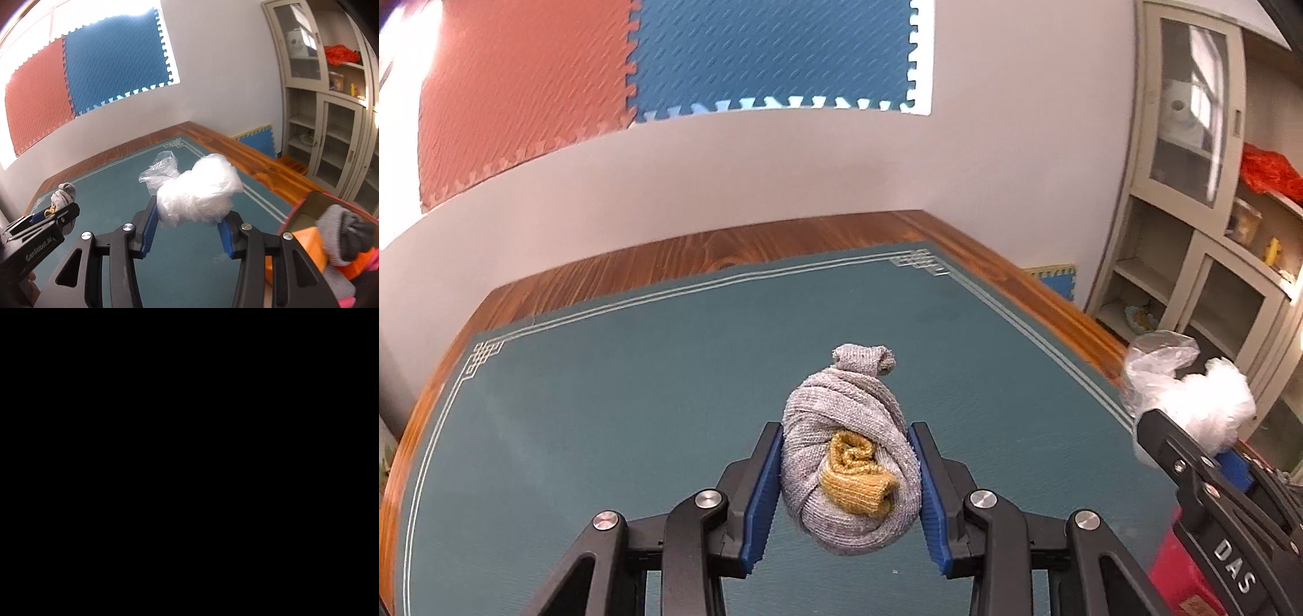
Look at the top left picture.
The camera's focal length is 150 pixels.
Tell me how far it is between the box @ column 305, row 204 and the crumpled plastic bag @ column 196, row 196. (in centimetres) 19.0
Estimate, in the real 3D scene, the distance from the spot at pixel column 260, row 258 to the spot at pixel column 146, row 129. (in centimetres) 75.0
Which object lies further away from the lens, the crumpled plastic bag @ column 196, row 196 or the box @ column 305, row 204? box
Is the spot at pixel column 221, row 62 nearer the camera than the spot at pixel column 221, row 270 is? no
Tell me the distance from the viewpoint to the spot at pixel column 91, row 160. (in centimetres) 60.2
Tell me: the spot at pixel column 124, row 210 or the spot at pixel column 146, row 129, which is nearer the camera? spot at pixel column 124, row 210
